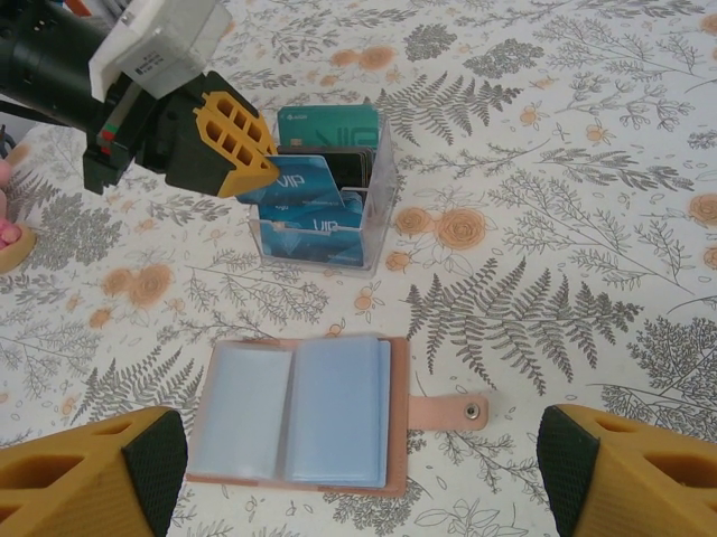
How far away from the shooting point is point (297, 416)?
1.009ft

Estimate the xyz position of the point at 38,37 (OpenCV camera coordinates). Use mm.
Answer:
(-160, -115, 219)

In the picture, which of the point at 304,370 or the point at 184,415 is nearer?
the point at 304,370

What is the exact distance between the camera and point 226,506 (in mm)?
301

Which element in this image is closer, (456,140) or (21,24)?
(21,24)

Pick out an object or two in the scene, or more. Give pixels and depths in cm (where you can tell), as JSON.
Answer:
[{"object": "clear box", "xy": [379, 207]}, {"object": "open card holder", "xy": [297, 425], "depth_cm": 30.4}]

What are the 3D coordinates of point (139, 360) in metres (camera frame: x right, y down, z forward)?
(-0.191, 0.081, 0.380)

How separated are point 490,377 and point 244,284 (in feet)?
0.717

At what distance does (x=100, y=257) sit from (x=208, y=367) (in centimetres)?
20.4

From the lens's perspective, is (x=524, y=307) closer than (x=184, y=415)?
Yes

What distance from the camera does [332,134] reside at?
36.5 cm

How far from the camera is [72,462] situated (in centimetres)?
7.0

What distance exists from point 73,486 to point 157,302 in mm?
374

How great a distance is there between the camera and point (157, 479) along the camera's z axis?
83 millimetres

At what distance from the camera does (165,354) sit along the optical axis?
376mm

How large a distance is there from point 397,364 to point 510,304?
92 mm

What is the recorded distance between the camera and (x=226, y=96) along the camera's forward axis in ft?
0.865

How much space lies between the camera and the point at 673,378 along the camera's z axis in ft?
0.874
